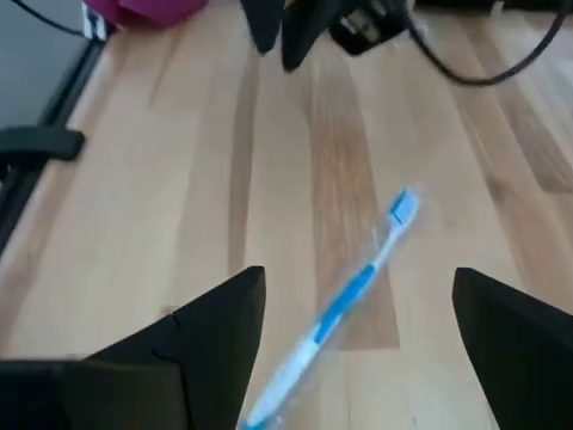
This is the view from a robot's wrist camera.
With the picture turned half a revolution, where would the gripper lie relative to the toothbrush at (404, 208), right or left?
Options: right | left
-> right
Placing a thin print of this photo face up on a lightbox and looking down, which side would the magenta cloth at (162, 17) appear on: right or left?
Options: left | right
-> left
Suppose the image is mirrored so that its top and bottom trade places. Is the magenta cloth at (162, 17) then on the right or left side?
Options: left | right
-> left
